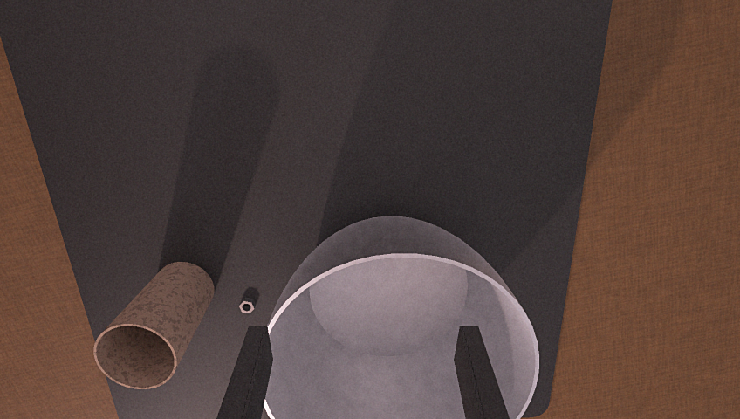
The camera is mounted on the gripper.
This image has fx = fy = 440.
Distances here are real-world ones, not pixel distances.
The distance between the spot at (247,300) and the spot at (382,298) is 3.8 in.
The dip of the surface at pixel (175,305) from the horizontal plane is 88°.
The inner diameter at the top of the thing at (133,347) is 1.7 in.
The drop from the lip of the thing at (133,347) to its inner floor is 2.6 in.
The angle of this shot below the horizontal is 69°.
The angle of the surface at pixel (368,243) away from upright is 3°.
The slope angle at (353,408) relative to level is 80°.
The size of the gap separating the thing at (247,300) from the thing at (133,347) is 0.8 in.
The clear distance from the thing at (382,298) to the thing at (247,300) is 1.5 in.
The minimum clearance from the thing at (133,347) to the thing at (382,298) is 1.9 in.
